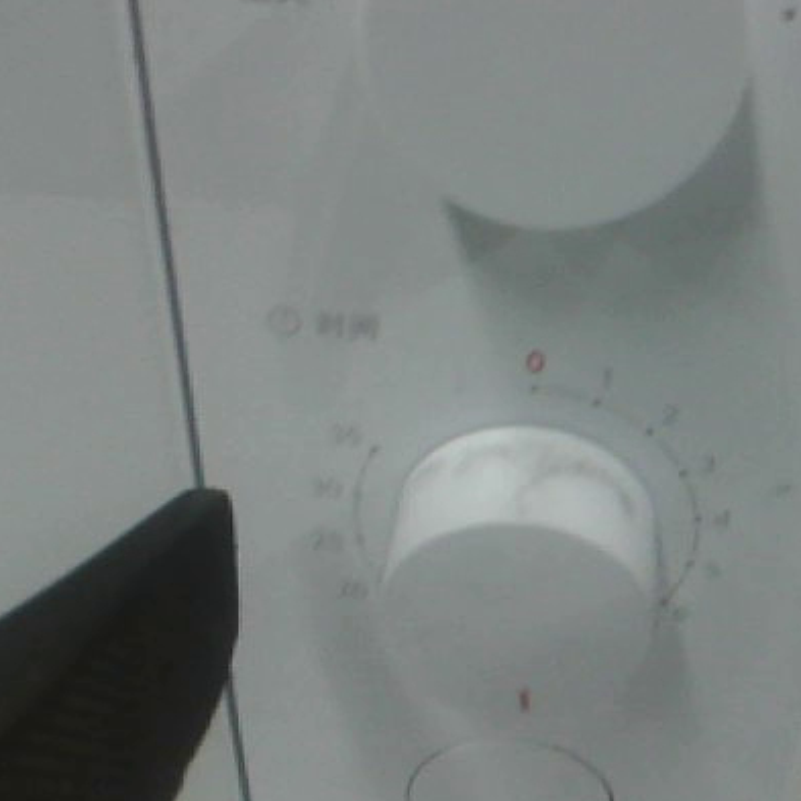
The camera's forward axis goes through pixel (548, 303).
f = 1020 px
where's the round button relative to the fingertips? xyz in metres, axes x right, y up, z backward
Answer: -0.008, -0.052, -0.053
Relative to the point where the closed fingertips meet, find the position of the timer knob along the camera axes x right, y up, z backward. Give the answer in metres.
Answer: -0.004, 0.001, -0.003
